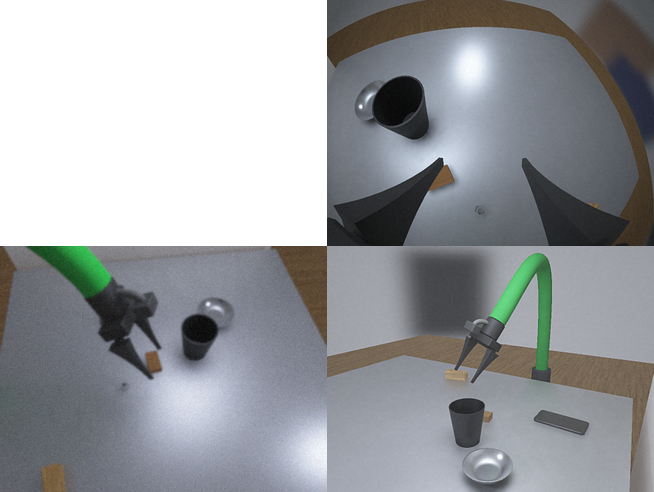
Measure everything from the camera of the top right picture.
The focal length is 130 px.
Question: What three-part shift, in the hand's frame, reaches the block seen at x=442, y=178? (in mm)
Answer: That's 74 mm left, 67 mm down and 67 mm forward.

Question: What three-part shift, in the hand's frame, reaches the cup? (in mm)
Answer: That's 169 mm left, 54 mm up and 105 mm forward.

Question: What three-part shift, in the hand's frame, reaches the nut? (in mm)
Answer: That's 5 mm left, 137 mm down and 58 mm forward.

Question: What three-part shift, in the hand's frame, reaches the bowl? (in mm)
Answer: That's 307 mm left, 77 mm up and 117 mm forward.

